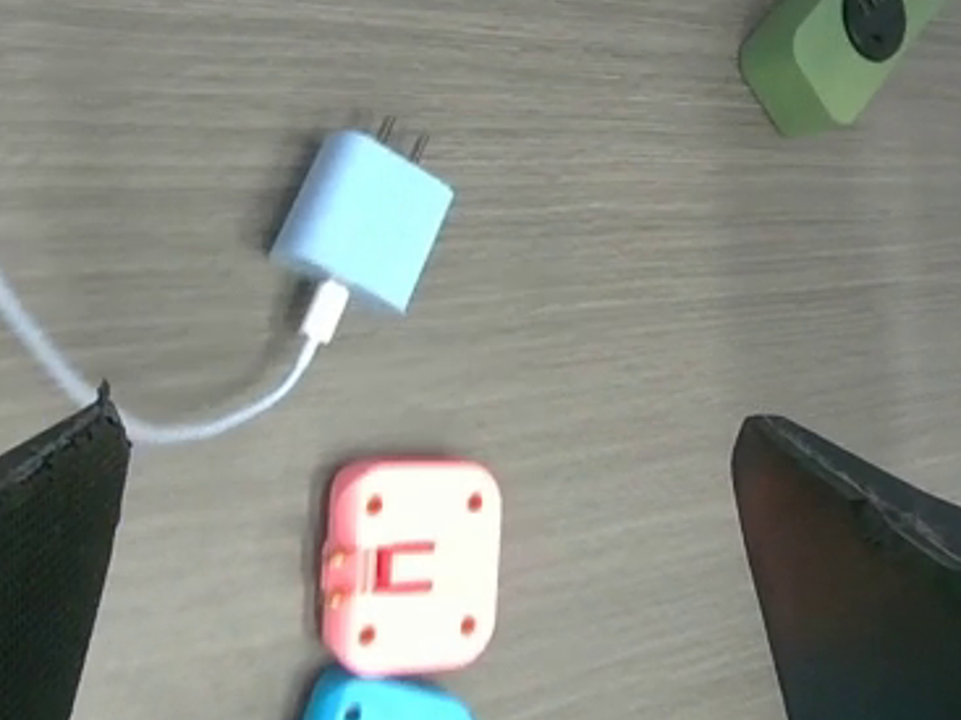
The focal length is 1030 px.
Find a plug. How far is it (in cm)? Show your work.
Location: (370, 210)
Edges: (294, 201), (426, 265)
Size in pixels = √((426 - 294)² + (265 - 201)²) = 147 px
True size ≈ 4.4 cm
Distance from the camera = focal length × true size / size in pixels = 1030 × 4.4 / 147 = 30.8 cm
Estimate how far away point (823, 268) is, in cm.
43.7
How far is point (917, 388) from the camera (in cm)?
46.8
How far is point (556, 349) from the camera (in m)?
0.369
